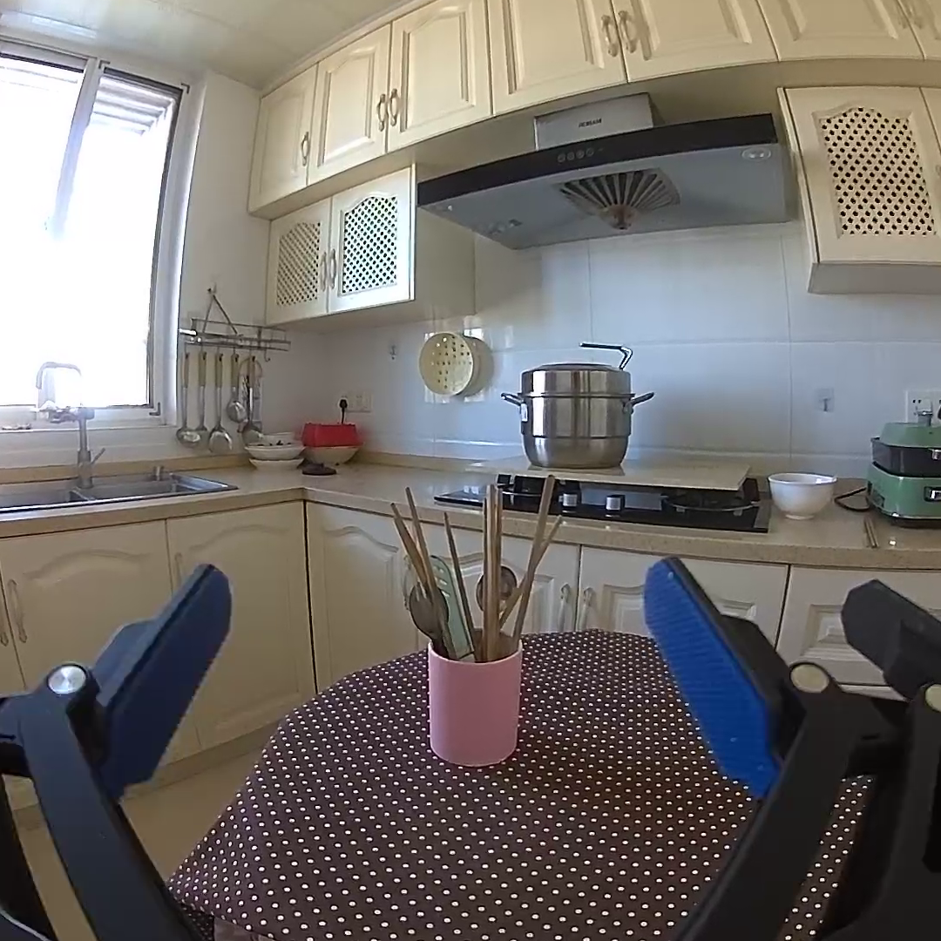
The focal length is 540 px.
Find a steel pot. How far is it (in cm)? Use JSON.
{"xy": [575, 416], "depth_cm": 122.8}
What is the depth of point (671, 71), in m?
0.950
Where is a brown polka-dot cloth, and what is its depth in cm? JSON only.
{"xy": [475, 864], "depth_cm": 27.6}
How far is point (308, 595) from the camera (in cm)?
149.0
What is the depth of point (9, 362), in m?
1.297
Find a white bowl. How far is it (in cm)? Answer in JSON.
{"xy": [802, 494], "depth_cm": 87.5}
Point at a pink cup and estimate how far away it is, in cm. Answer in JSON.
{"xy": [475, 703], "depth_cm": 40.2}
